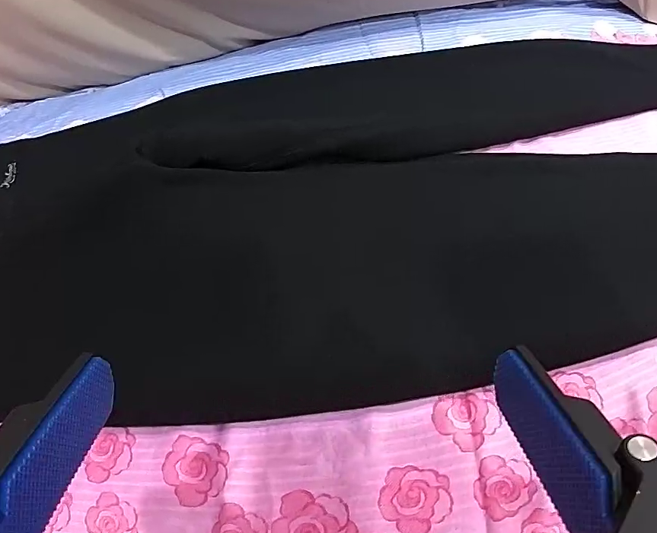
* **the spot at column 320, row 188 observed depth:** 32.5cm.
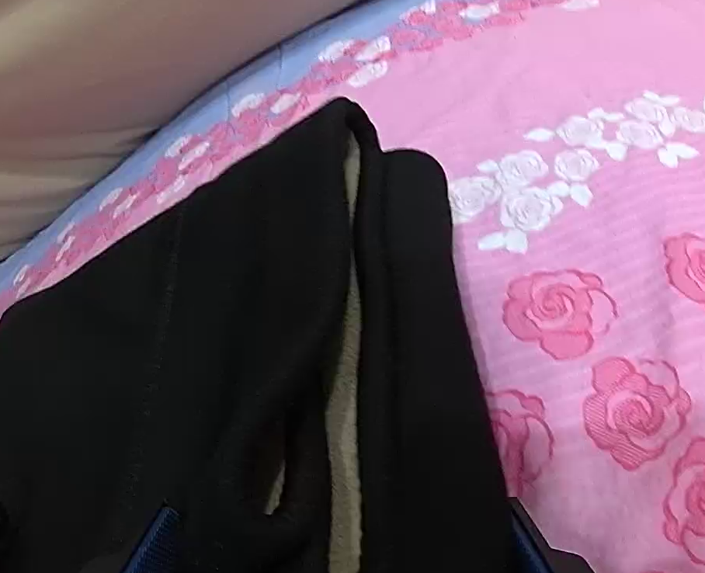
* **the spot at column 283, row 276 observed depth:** 13.6cm.
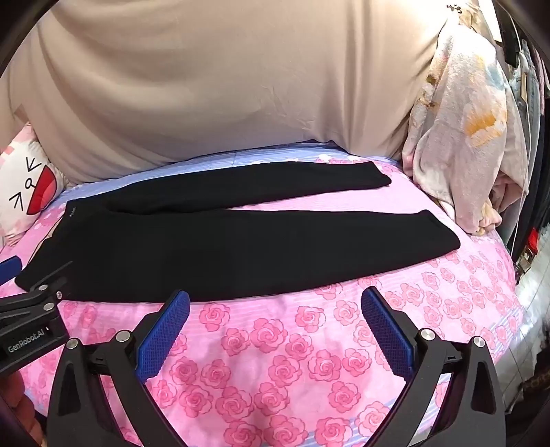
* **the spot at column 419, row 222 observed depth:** 32.7cm.
